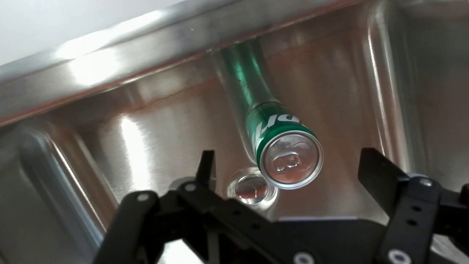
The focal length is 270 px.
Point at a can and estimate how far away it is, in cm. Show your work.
Location: (287, 149)
Edge pixels: (255, 158), (310, 130)
Apparent span = sqrt((310 - 255)**2 + (158 - 130)**2) = 62 px
Physical span ~ 5.0 cm
Depth = focal length * physical span / apparent span = 270 * 5.0 / 62 = 21.8 cm
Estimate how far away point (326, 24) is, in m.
0.277
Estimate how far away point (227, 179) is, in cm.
32.7
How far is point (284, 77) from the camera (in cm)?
29.3
